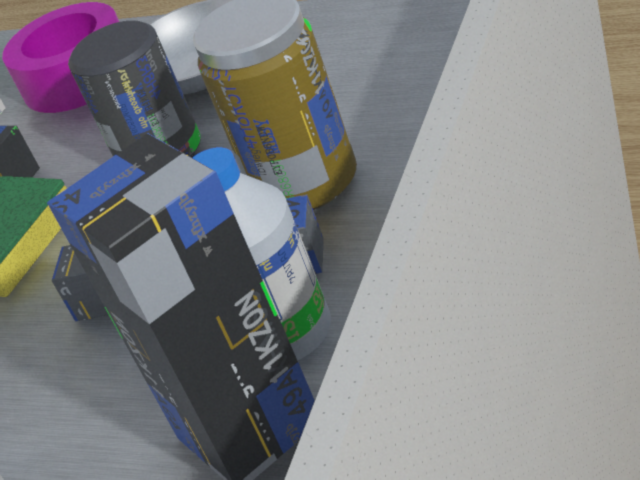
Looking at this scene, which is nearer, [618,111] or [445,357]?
[445,357]

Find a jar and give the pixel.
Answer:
(275, 98)

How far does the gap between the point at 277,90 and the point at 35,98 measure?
1.238 ft

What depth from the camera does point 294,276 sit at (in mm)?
746

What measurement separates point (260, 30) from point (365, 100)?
187 mm

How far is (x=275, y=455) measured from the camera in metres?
0.714

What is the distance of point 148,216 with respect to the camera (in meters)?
0.596

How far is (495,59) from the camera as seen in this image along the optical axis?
0.759 metres

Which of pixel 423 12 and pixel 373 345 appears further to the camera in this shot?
pixel 423 12

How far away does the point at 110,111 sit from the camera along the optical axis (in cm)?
94.2

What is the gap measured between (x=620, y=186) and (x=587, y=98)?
0.168 m

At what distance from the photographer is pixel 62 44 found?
1174 mm

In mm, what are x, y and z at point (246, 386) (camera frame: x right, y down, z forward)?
(-41, 83, 679)

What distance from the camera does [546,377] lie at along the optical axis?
876mm

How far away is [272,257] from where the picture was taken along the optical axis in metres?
0.727

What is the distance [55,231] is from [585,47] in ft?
1.526

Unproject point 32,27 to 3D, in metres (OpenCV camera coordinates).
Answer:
(-0.276, -0.204, 1.157)

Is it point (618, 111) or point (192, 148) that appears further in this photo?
point (618, 111)
